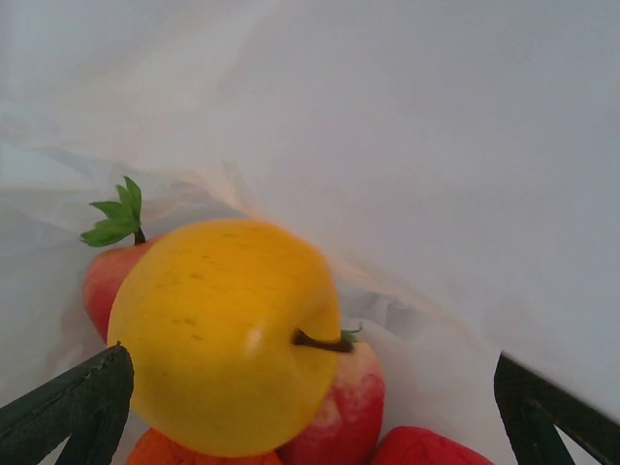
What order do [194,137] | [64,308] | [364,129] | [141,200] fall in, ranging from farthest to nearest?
[364,129] → [194,137] → [141,200] → [64,308]

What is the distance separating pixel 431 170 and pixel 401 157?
2.5 centimetres

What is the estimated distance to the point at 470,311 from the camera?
0.248 m

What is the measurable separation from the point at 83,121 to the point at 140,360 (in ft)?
0.674

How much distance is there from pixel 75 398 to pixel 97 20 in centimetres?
32.4

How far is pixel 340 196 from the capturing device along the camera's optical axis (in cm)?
27.4

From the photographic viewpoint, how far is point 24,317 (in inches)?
7.36

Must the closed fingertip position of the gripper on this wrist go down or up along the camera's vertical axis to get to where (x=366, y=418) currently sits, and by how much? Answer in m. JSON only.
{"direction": "down", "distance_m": 0.046}

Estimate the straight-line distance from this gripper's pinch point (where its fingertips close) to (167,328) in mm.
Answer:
45

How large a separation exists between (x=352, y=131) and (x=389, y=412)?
19.7 cm

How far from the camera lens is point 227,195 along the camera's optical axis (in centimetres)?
25.0

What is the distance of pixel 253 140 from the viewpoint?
27.7 cm

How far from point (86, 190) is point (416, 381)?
225 millimetres

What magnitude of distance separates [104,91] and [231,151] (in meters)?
0.099

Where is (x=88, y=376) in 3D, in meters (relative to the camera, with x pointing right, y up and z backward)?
(-0.045, -0.029, -0.078)

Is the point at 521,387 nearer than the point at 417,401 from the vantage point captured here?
Yes

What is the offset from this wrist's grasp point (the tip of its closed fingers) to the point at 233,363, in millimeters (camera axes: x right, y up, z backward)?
(-23, -4, -12)

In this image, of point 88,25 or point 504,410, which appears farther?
point 88,25

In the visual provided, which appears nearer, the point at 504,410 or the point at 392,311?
the point at 504,410

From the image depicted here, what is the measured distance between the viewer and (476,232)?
0.277 m

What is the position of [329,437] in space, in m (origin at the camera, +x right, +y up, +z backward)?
(0.008, -0.082, -0.152)

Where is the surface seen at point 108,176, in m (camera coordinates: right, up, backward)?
(-0.125, 0.036, -0.235)

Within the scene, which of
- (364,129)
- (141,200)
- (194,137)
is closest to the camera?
(141,200)

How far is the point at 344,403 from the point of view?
15.8cm

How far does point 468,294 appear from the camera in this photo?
25.1 cm

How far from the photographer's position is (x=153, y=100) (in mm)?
272

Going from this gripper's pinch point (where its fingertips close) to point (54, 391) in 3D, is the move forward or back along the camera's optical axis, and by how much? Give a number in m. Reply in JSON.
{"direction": "back", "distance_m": 0.026}
